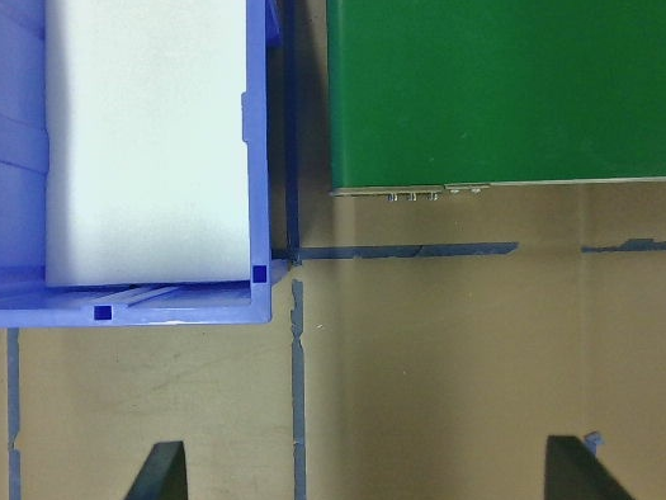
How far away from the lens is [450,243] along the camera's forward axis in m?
0.490

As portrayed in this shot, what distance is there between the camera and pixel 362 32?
0.419m

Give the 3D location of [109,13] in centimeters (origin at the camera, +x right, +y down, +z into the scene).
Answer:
(-17.7, -18.7, 45.7)

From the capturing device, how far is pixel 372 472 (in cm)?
49.4

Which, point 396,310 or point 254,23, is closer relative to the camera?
point 254,23

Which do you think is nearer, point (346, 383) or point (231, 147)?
point (231, 147)

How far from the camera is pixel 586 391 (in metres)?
0.491

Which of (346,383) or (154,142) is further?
(346,383)

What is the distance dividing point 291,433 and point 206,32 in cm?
33.3

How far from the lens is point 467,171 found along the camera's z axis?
0.419 m

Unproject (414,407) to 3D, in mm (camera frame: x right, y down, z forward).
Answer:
(67, 131, 493)

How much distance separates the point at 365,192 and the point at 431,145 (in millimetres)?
58

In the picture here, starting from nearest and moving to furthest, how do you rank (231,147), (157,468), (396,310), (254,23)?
(157,468) < (254,23) < (231,147) < (396,310)

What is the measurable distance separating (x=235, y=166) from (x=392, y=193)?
12.6 cm

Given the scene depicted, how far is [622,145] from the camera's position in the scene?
1.377ft

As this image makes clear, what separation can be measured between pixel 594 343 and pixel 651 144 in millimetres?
168

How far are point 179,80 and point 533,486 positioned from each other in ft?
1.437

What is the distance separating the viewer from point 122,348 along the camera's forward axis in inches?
19.41

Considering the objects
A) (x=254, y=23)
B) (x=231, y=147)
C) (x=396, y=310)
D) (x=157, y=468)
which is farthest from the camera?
(x=396, y=310)

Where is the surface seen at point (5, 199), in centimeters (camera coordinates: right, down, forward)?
(-23.2, -3.6, 40.9)

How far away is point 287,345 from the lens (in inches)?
19.38

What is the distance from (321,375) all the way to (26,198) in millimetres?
269

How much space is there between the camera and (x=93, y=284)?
45.9 cm
